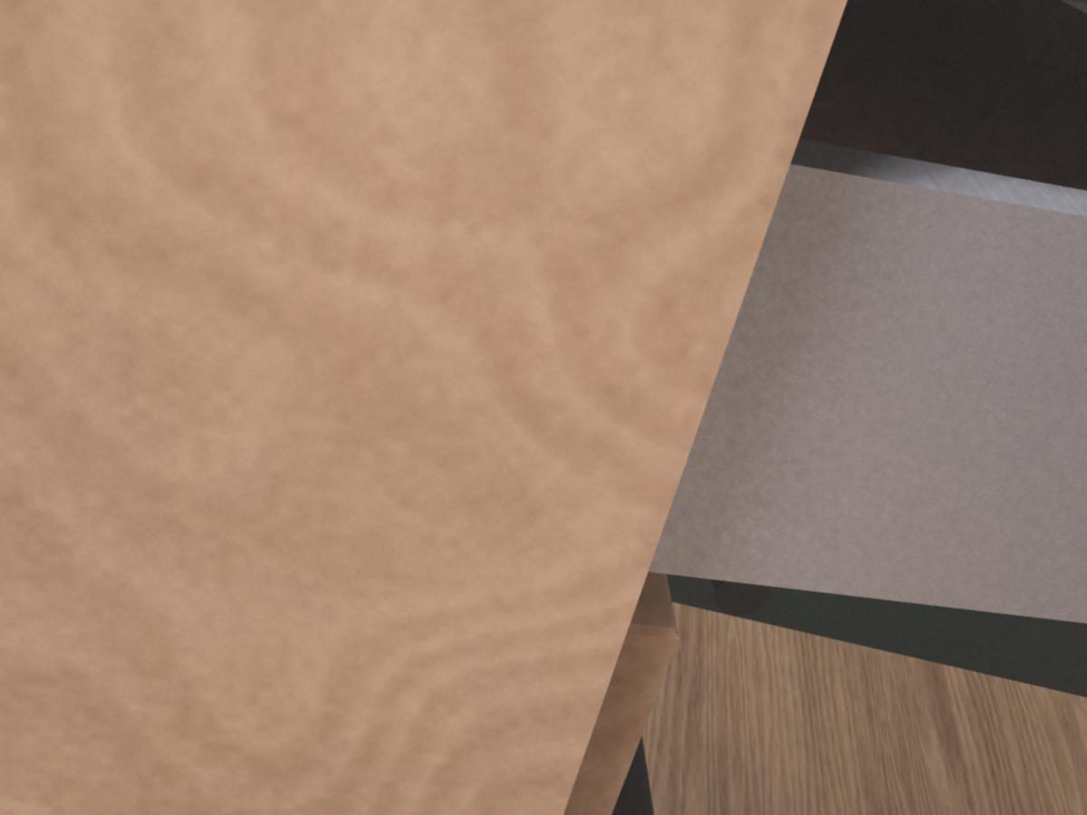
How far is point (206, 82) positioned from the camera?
11.2cm

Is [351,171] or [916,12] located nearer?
[351,171]

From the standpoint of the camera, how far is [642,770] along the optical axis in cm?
29.8

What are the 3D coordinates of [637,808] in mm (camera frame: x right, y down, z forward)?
(22, 94, 288)

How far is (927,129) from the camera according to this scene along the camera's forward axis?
7.16 inches

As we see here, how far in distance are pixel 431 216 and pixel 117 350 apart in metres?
0.036

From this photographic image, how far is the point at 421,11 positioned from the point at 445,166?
0.015m

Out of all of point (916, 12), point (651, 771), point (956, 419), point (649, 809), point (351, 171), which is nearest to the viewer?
point (351, 171)

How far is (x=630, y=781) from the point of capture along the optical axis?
0.294 meters

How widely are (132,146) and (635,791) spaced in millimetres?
220

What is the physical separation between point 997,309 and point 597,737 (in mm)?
86

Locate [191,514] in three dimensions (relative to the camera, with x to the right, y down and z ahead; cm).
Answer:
(-4.1, 1.2, 14.1)

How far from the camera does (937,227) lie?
0.456 feet

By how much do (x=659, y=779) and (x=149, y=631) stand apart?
1.143 feet

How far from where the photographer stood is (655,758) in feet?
1.560

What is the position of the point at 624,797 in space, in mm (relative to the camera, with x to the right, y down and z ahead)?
(19, 92, 291)

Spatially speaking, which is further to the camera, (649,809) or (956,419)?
(649,809)

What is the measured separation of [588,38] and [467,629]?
0.251 feet

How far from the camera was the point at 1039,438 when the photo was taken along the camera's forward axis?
0.158 metres

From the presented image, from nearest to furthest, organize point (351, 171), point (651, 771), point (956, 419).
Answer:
point (351, 171) < point (956, 419) < point (651, 771)

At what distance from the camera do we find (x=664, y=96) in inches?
4.52

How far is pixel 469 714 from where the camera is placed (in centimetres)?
16.4

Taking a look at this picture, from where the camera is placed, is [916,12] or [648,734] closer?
[916,12]
